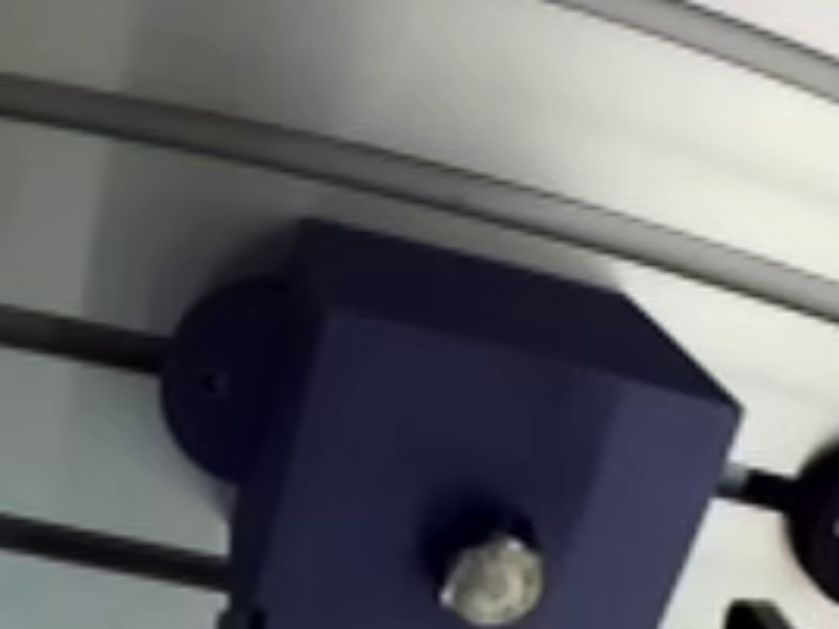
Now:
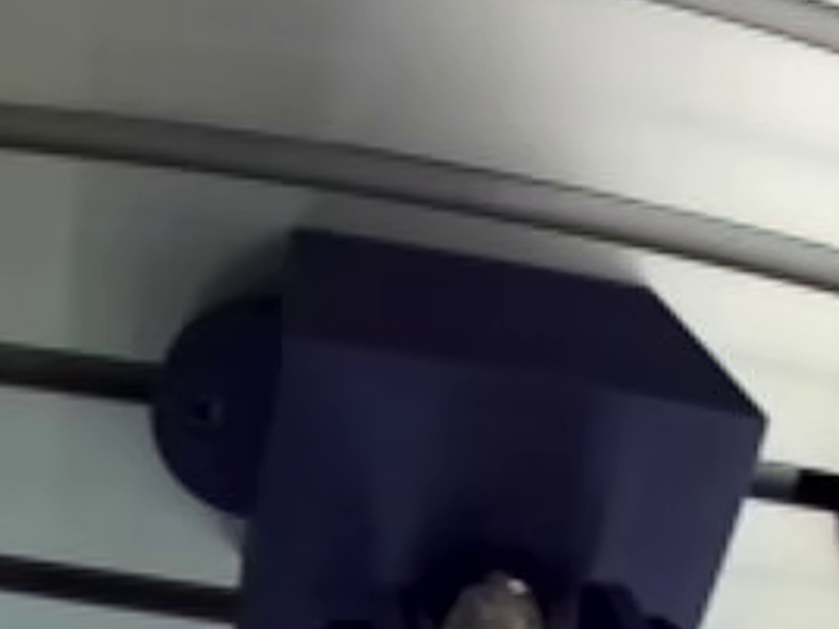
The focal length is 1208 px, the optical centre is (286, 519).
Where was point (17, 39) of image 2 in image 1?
[61, 21]
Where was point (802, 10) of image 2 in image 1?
[780, 51]
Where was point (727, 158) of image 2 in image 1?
[704, 180]
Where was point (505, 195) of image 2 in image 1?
[499, 201]
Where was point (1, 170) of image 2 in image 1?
[34, 144]
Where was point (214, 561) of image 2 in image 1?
[206, 530]
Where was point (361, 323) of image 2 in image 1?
[386, 303]
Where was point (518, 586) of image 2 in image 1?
[519, 548]
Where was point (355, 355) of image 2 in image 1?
[386, 329]
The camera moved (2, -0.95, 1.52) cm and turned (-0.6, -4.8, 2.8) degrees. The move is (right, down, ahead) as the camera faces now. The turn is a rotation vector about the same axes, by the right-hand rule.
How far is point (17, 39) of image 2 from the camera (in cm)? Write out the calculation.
Same point in image 1: (61, 21)
Lens distortion: too large to triangulate
Depth by eye ~ 21.3 cm
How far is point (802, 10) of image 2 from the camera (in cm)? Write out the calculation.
Same point in image 1: (780, 51)
Lens distortion: too large to triangulate
Depth by eye ~ 21.3 cm
